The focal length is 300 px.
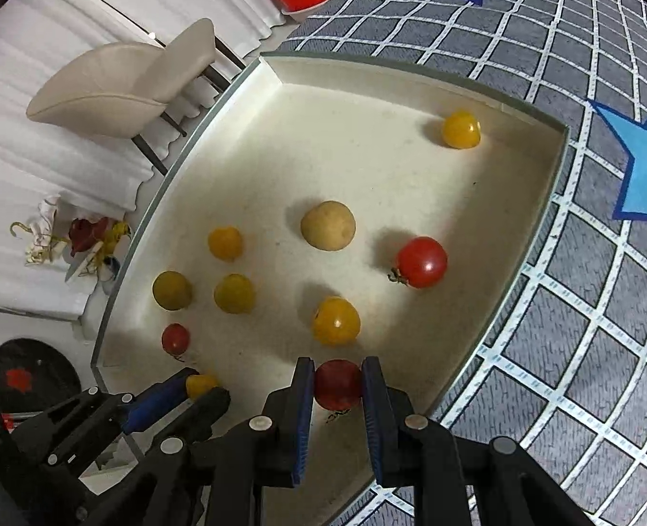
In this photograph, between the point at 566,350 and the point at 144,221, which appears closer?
the point at 566,350

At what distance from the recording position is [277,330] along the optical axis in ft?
0.493

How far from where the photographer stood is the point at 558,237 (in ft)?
0.352

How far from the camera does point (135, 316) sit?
0.205m

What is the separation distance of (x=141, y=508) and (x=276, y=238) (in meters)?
0.144

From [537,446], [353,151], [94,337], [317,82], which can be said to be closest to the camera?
[537,446]

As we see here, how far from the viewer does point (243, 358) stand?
0.155 m

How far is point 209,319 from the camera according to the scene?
0.172 metres

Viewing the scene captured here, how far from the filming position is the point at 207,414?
13.3cm

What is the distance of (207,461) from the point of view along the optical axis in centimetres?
5.9

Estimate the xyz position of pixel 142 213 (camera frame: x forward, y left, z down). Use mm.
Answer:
(1268, 905, -270)

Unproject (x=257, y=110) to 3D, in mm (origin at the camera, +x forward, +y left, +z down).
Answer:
(207, 53, -121)

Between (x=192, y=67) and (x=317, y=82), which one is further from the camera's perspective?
(x=192, y=67)

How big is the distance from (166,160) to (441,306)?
5.026ft

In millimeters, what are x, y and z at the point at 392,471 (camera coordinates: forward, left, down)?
(56, -16, 49)

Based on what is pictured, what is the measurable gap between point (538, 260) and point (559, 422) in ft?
0.252

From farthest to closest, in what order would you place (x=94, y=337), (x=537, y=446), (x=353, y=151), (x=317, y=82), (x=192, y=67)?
(x=94, y=337), (x=192, y=67), (x=317, y=82), (x=353, y=151), (x=537, y=446)

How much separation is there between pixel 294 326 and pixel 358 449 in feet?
0.228

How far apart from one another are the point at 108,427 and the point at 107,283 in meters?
1.504

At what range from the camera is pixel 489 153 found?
12.8 centimetres

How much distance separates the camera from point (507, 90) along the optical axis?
133mm

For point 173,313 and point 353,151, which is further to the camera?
point 173,313

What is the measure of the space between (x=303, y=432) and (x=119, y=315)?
7.82 inches
